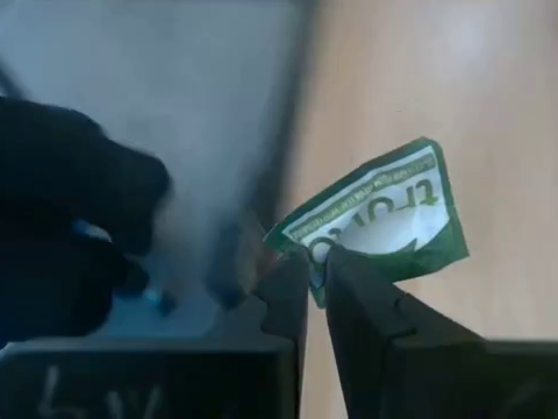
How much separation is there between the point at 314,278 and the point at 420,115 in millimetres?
231

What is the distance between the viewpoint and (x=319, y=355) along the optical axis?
0.792 ft

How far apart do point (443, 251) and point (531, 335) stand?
0.174 m

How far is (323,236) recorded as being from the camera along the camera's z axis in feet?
0.354

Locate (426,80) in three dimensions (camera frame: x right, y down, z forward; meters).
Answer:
(0.120, -0.105, 0.308)

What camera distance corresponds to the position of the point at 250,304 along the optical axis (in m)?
0.072

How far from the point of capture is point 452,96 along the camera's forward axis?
300mm

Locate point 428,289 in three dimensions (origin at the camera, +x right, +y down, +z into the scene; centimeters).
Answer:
(9.7, 5.2, 24.7)

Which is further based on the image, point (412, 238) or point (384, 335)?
point (412, 238)

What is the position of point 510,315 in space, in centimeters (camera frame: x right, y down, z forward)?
(14.4, 6.6, 23.6)

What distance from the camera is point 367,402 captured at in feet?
0.236

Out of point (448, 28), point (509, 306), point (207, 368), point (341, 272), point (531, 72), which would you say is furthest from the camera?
point (448, 28)

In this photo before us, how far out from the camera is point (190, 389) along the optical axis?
0.112 ft

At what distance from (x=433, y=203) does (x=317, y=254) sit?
0.035 m

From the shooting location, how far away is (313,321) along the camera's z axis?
25.0cm

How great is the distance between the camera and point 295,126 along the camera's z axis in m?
0.308

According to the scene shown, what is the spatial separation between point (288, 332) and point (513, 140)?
0.936 ft

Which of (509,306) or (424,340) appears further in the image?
(509,306)

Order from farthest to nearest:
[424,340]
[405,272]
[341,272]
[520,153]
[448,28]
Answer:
[448,28], [520,153], [405,272], [341,272], [424,340]

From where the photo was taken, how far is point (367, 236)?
0.107 meters

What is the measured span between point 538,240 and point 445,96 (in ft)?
0.418

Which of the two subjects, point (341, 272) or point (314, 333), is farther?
point (314, 333)

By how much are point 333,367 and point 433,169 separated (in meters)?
0.173
